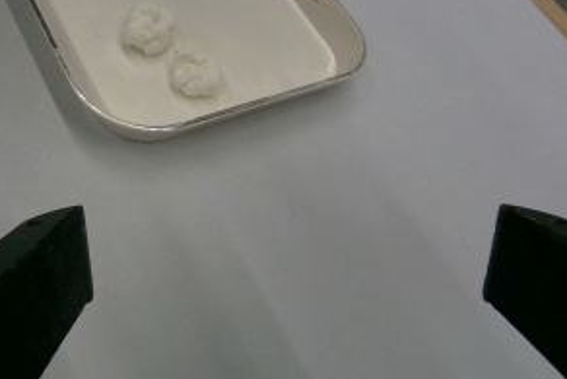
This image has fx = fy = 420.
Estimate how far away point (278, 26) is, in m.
0.23
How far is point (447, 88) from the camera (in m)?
0.26
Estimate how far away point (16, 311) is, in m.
0.07
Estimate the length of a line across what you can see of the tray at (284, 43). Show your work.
True size ≈ 15.7 cm
Opposite edges: (32, 49), (364, 49)
Apparent size = 364 - 32 = 332 px
